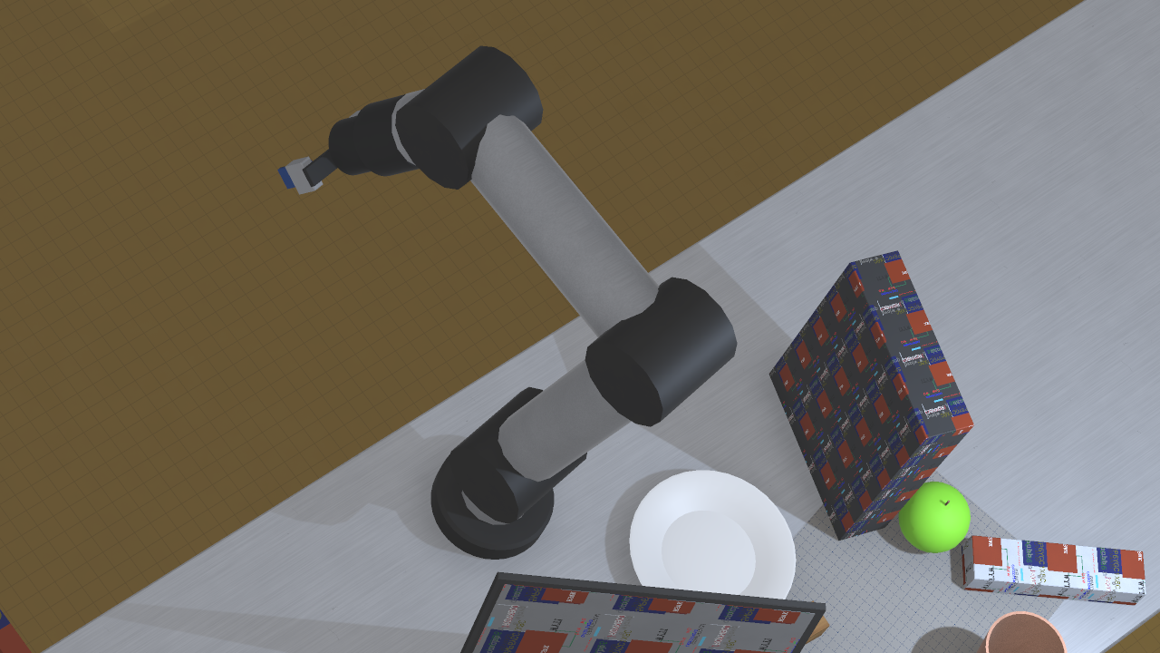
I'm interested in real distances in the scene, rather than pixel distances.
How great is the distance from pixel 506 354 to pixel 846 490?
3.099 feet

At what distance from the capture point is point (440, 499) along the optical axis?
12.413ft

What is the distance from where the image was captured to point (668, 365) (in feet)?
10.92

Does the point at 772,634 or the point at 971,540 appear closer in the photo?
the point at 772,634

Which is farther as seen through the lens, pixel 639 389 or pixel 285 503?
pixel 285 503

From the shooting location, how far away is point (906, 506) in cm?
390.2

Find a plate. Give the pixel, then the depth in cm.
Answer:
(712, 538), 387.7 cm

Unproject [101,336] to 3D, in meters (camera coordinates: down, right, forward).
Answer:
(0.012, -0.606, 4.588)

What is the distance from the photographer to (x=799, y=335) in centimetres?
388.8

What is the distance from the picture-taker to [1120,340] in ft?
13.52

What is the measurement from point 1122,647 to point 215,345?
1.25 meters

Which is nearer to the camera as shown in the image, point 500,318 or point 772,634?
point 772,634

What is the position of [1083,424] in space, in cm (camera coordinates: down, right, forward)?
(11.0, 56.5, 406.0)

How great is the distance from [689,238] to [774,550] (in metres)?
1.05

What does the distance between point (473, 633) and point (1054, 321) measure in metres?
0.85

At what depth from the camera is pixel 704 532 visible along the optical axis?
3878mm

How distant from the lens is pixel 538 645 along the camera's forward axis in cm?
367.2

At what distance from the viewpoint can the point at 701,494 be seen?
153.09 inches
